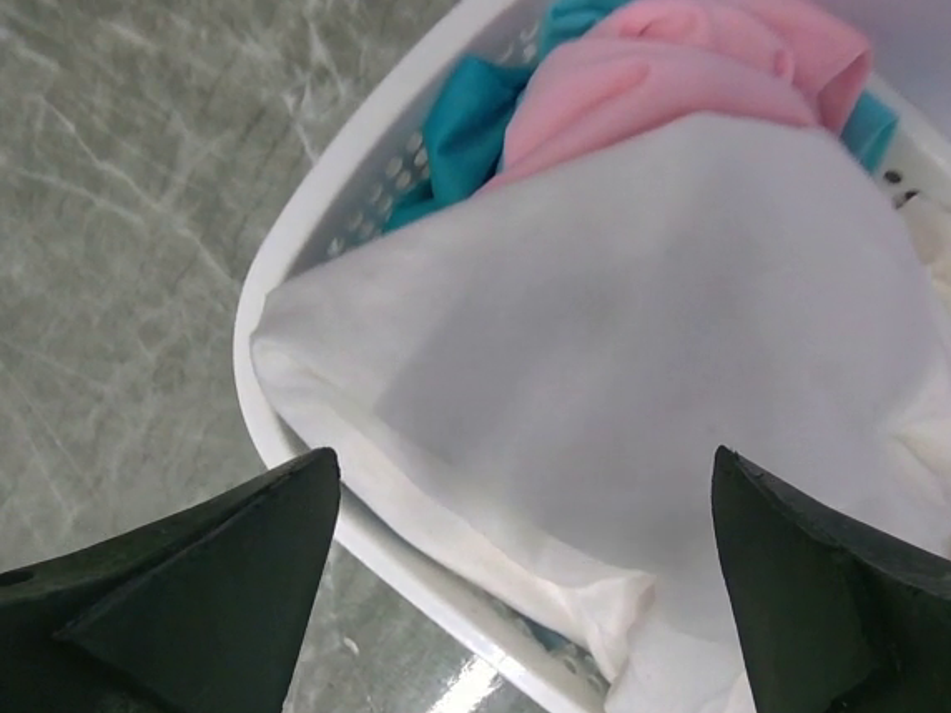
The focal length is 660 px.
Suppose a sheet of paper hides the photo's right half. Would most of the crumpled white cotton t-shirt located at (632, 323) be hidden?
[1] no
[2] yes
Answer: [2]
Would someone who claims the pink cloth located at (665, 65) lies right of the image centre be mistaken?
[1] yes
[2] no
Answer: [2]
For someone facing the lens head-on, which arm, left or right, could reach the crumpled white cotton t-shirt located at (632, 323) without crossing their body?
[1] right
[2] left
Answer: [2]
Going by the picture, should the pink cloth located at (665, 65) be shifted right or left to make it less off-centre?
[1] left
[2] right
Answer: [1]
